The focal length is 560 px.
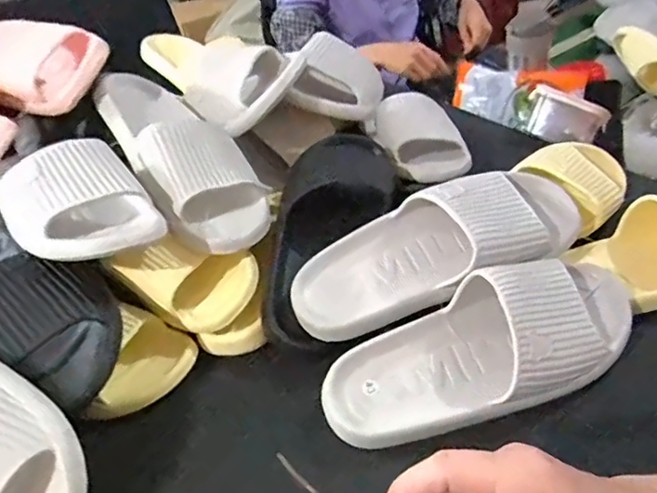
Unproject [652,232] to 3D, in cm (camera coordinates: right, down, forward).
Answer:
(33.3, -1.5, 54.5)

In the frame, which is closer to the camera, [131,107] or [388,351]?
[388,351]

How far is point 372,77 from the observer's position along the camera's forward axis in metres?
0.828

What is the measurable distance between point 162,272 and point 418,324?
0.772 ft

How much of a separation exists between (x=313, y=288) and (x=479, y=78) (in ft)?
1.952

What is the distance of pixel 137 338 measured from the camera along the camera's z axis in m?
0.548

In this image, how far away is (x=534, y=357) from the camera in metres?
0.409

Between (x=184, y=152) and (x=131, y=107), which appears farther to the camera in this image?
(x=131, y=107)

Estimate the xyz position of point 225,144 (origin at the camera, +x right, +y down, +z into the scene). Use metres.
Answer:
(-0.103, -0.103, 0.600)

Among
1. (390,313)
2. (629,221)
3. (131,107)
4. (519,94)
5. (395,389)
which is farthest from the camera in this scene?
(519,94)

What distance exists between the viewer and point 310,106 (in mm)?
691

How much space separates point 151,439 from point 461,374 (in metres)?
0.266

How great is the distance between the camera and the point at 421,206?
0.534 m

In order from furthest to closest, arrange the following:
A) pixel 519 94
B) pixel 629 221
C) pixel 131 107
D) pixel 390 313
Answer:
pixel 519 94 → pixel 131 107 → pixel 629 221 → pixel 390 313

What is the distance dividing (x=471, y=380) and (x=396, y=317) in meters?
0.088

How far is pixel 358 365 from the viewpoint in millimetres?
461

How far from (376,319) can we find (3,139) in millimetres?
425

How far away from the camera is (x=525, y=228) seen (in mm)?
478

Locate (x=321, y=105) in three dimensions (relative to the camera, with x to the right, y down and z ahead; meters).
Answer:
(-0.005, -0.166, 0.684)

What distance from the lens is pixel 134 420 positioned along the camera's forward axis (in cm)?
48.8

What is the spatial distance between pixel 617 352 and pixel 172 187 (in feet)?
1.397

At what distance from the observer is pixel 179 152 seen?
561 mm

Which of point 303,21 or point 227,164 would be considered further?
point 303,21
